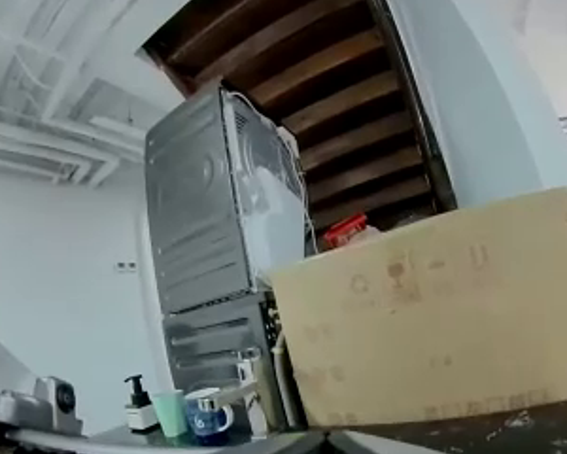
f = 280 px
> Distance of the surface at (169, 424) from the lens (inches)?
Close to 20.0 inches.
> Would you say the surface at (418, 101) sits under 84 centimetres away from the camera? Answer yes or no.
no
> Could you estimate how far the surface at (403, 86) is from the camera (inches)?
Estimated at 62.1 inches.
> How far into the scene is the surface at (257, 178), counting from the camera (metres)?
Roughly 1.056 metres.
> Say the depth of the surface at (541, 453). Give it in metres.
Around 0.160 metres.
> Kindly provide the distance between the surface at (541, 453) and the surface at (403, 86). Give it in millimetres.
I'd say 1830 millimetres.
